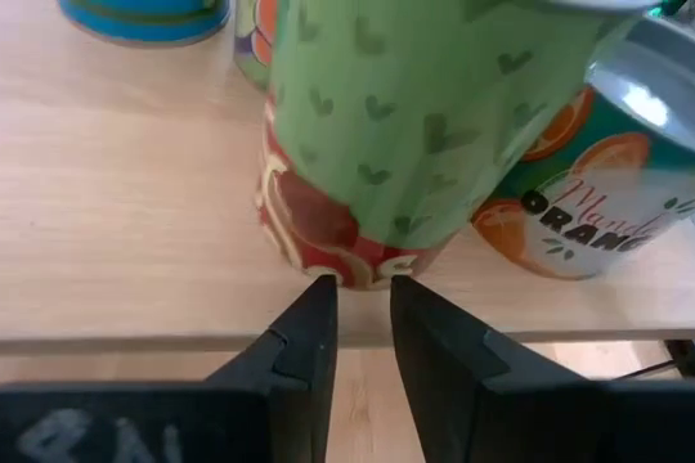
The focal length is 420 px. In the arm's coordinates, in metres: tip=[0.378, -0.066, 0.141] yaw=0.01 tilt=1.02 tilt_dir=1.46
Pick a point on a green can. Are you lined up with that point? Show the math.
Green can: at (417, 116)
Spot straight below the gripper: (366, 302)
Gap right in the image ≈ -0.008 m, after correcting for the viewing angle (in raw pixels, the point is right of the landing spot)
Gap up in the image ≈ 0.005 m
Image right, in the arm's axes = (cos(yaw), sin(yaw)) = (cos(0.01), sin(0.01)) = (1.000, 0.010)
Image up, in the arm's axes = (-sin(yaw), cos(yaw)) = (-0.010, 1.000)
Move = gap right × image right + gap up × image up = -0.008 × (1.000, 0.010) + 0.005 × (-0.010, 1.000) = (-0.008, 0.005) m
Goal = tip + move = (0.378, -0.066) + (-0.008, 0.005) = (0.370, -0.061) m
Length of the move = √((-0.008)² + 0.005²) = 0.009 m
Lined up (within 0.02 m)? 0.009 < 0.02, so yes
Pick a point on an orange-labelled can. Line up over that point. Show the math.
Orange-labelled can: at (586, 193)
Spot straight below the gripper: (366, 302)
Gap right in the image ≈ 0.050 m
Gap up in the image ≈ 0.021 m
Image right, in the arm's axes = (cos(yaw), sin(yaw)) = (cos(0.01), sin(0.01)) = (1.000, 0.010)
Image up, in the arm's axes = (-sin(yaw), cos(yaw)) = (-0.010, 1.000)
Move = gap right × image right + gap up × image up = 0.050 × (1.000, 0.010) + 0.021 × (-0.010, 1.000) = (0.050, 0.022) m
Goal = tip + move = (0.378, -0.066) + (0.050, 0.022) = (0.428, -0.044) m
Length of the move = √(0.050² + 0.022²) = 0.055 m
Already lined up (within 0.02 m)? 0.055 ≥ 0.02, so no
